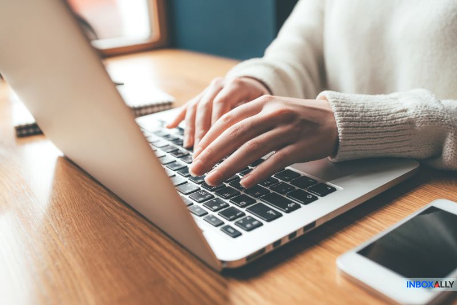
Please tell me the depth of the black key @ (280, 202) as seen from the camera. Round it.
Around 55 cm

